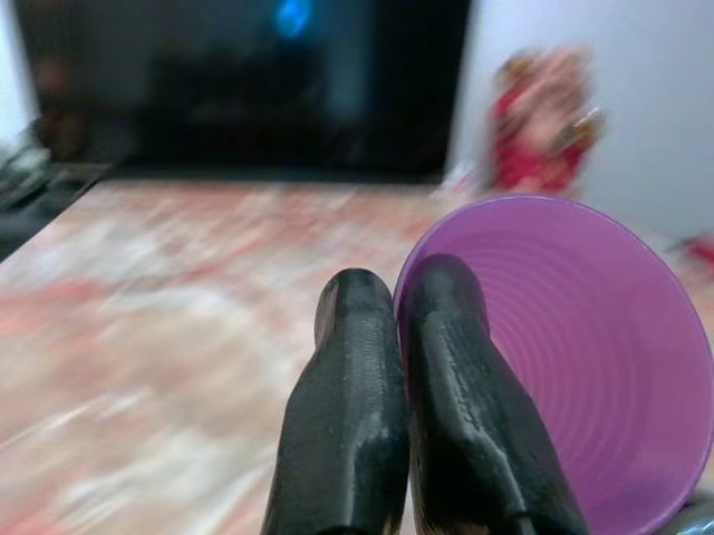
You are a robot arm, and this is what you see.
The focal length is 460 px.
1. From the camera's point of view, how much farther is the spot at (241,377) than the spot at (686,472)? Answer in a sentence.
The spot at (241,377) is 25.5 centimetres farther back.
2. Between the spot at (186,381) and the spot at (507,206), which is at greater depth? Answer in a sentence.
The spot at (186,381) is the farther one.
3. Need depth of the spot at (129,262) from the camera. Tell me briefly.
Depth: 49.9 centimetres.
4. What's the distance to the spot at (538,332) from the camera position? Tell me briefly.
13.1 centimetres from the camera.
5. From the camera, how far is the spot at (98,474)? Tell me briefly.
Approximately 25.5 centimetres.
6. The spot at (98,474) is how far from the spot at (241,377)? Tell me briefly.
Looks like 11.1 centimetres.
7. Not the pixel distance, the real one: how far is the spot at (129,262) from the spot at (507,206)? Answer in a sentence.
The distance is about 49.1 centimetres.
